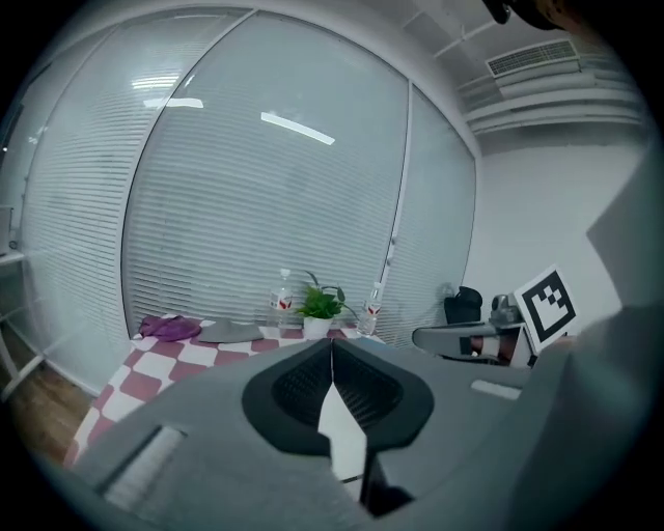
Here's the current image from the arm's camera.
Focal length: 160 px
The range offset of pixel (216,256) beyond pixel (295,408) is 38.7 centimetres.
From the lens, pixel (239,140) is about 40.7 centimetres away.
The real-world distance between pixel (192,324) and pixel (451,284) is approximately 167.0 centimetres.
The image puts pixel (255,331) at a depth of 46.4 centimetres.
The 3D distance between pixel (255,331) and pixel (450,140) comes to 182.4 centimetres.
